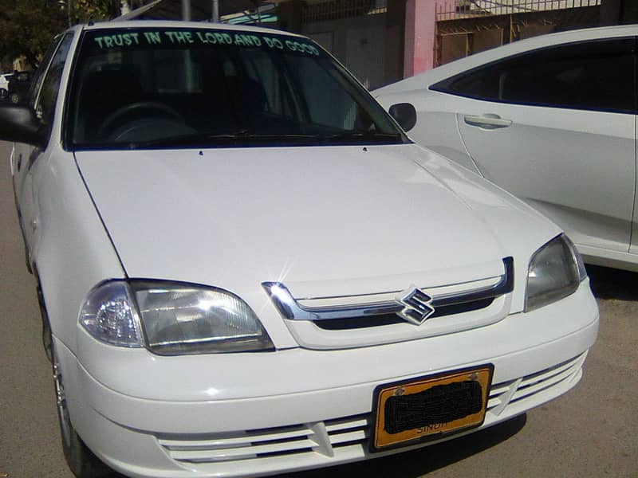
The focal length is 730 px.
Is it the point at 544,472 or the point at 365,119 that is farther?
the point at 365,119

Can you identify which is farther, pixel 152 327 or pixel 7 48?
pixel 7 48

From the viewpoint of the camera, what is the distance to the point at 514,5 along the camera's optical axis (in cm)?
1105

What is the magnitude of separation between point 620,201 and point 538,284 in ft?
5.82

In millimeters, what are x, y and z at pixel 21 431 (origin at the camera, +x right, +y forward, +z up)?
(-1151, 2838, -746)

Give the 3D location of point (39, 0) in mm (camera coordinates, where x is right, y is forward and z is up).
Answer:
(-14942, 39156, 12768)

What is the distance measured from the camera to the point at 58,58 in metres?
3.81

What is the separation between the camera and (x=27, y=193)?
11.0ft

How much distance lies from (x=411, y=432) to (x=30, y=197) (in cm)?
201

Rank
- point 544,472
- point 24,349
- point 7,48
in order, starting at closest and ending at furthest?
point 544,472, point 24,349, point 7,48

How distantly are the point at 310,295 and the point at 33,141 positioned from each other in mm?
1727

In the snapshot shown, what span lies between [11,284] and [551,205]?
3.40 m

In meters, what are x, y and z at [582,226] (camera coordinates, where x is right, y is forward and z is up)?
(1.47, 4.09, 0.07)

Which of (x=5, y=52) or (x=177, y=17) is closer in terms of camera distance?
(x=177, y=17)

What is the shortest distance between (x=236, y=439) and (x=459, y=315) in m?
0.76

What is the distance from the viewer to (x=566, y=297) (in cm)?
250

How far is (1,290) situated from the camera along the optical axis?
462cm

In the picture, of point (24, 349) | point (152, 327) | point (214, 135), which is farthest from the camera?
point (24, 349)

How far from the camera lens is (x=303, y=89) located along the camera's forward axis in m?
3.76

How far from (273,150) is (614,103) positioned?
2.13m

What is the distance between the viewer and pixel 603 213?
3.99 meters

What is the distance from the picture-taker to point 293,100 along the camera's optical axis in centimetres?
373

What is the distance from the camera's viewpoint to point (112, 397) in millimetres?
1934
